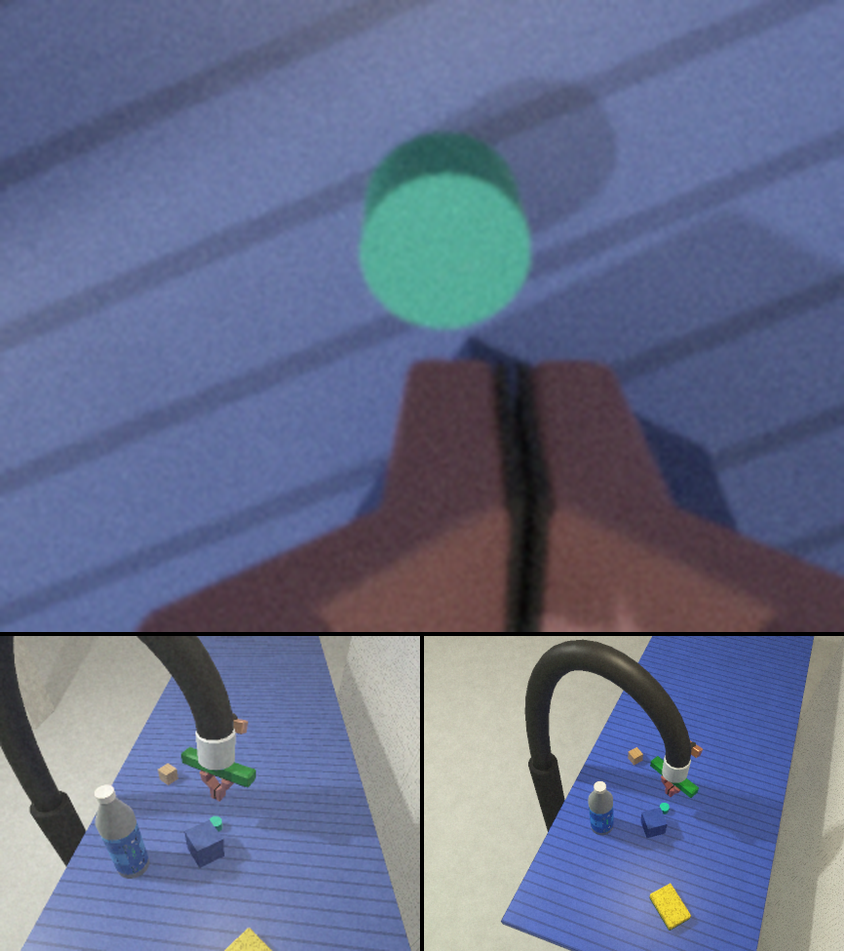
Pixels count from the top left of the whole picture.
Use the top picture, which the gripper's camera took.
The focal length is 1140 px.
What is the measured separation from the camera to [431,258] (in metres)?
0.19

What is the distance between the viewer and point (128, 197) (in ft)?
0.68

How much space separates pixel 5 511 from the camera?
0.24 metres

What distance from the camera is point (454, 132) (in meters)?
0.20

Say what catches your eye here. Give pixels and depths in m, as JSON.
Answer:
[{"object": "cylinder", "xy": [443, 231], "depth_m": 0.189}]

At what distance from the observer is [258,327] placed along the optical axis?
0.22 m
